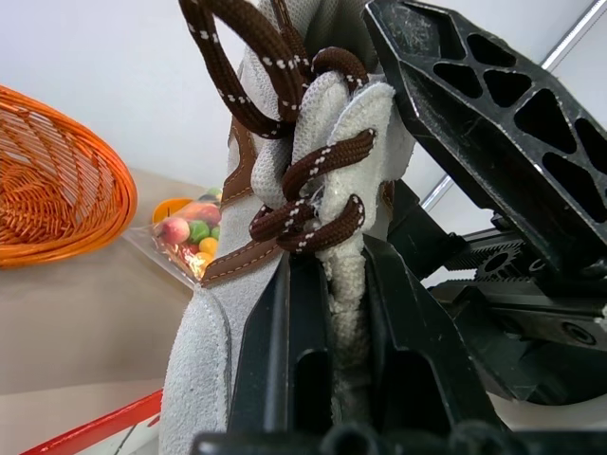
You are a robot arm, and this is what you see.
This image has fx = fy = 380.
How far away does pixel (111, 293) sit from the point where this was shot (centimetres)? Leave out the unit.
36.4
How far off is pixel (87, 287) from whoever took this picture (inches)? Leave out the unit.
13.9
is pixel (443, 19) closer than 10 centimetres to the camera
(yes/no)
yes
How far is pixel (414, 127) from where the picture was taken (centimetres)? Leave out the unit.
7.1
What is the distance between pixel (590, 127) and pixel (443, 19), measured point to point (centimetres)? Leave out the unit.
3.6
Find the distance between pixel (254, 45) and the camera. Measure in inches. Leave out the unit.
2.5
